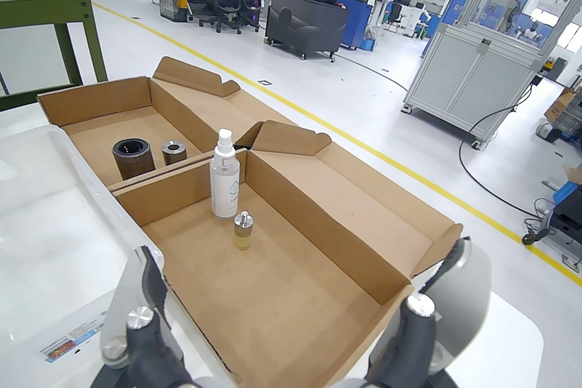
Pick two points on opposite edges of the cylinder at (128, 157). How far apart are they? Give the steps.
True size ≈ 4.9 cm
Opposite edges: (116, 162), (150, 150)
Size in pixels = √((150 - 116)² + (162 - 150)²) = 36 px
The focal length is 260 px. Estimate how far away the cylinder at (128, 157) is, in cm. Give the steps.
Distance = focal length · true size / size in pixels = 260 · 4.9 / 36 = 35.4 cm
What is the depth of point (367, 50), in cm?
474.7
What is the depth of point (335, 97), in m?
2.634
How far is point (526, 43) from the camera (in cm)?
184.1
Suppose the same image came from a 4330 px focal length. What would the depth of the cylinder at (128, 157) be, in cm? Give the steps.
Distance = focal length · true size / size in pixels = 4330 · 4.9 / 36 = 589.4 cm
